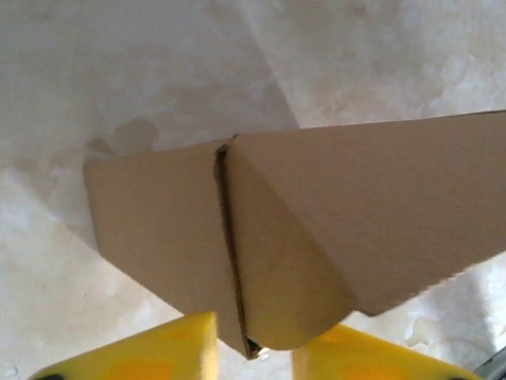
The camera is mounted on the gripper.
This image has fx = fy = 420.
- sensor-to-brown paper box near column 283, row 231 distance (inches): 3
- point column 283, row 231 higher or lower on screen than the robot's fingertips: higher
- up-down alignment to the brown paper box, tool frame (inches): 1 up
